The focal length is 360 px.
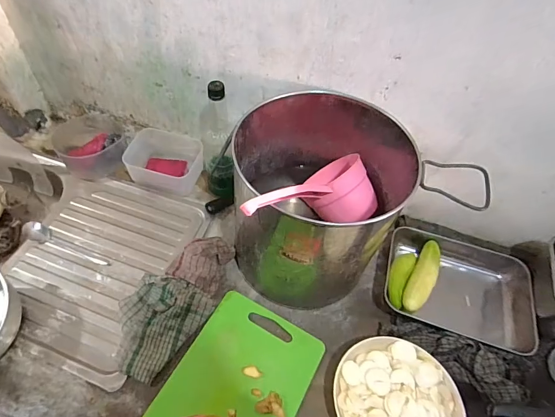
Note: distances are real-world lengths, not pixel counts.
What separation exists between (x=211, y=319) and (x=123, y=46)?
54.7cm

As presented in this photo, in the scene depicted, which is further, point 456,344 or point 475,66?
point 456,344

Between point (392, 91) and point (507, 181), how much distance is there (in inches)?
10.51

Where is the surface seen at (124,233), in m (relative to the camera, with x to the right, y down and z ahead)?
(-0.328, 0.053, 0.736)

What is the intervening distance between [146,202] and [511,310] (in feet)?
2.46

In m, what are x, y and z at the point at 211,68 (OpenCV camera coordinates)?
(-0.124, -0.259, 0.650)

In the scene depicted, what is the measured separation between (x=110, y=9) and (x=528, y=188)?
2.623 feet

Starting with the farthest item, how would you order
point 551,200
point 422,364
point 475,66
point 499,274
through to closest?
point 499,274 > point 551,200 > point 422,364 > point 475,66

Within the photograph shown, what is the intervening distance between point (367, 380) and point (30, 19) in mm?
916

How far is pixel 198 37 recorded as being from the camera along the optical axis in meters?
0.61

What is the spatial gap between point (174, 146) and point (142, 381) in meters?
0.53

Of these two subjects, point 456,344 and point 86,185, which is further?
point 86,185

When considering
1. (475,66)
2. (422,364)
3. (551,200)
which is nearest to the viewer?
(475,66)

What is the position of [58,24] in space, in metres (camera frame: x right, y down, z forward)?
(-0.434, -0.364, 0.666)

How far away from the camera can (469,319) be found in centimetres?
71.1

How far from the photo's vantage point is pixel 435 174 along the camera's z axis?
2.177 feet

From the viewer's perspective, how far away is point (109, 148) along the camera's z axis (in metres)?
0.80

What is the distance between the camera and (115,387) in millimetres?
556

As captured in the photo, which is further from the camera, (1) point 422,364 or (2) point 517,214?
(2) point 517,214

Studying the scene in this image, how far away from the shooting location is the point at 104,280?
669mm

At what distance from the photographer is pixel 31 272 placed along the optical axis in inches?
25.66

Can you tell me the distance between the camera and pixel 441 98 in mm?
578

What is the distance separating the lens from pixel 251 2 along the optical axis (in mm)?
543
